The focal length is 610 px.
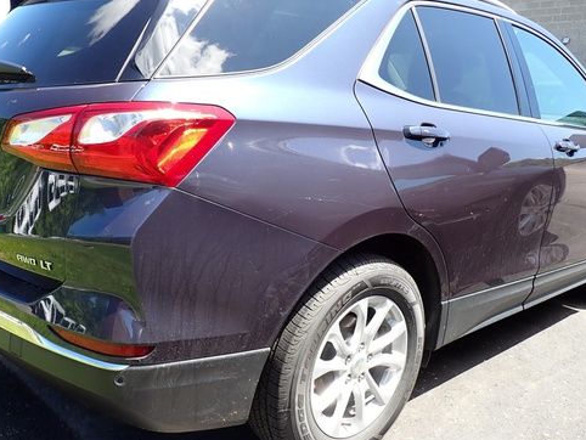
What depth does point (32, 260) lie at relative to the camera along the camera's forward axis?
1857mm

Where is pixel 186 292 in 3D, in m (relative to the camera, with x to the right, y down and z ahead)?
(-0.30, 0.21, 1.74)

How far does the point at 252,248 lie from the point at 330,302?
396 millimetres

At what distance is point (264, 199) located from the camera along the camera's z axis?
1.83 metres

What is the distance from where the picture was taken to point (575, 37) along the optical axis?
49.0 ft

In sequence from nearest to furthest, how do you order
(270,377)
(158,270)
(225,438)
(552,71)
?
(158,270) < (270,377) < (225,438) < (552,71)

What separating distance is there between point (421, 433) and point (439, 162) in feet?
3.79

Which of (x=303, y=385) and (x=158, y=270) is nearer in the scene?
(x=158, y=270)

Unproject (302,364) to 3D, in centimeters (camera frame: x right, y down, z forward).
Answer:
(3, 48, 203)

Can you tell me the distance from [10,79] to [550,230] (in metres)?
2.57

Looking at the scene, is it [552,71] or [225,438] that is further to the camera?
[552,71]

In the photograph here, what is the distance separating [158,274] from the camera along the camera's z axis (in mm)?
1686

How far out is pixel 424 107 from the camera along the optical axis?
240 cm

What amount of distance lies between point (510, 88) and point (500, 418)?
5.15ft

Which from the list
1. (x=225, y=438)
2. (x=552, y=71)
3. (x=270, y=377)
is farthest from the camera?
(x=552, y=71)

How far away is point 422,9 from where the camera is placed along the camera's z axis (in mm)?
2573

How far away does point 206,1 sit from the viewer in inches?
74.4

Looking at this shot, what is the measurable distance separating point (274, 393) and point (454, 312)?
99cm

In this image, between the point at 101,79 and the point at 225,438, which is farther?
the point at 225,438

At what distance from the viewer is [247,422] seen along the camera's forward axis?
2226mm

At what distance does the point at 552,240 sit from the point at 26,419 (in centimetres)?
264

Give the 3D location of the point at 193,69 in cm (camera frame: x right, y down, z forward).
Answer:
(-29, -44, 180)

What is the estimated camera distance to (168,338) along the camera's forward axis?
1.74 meters
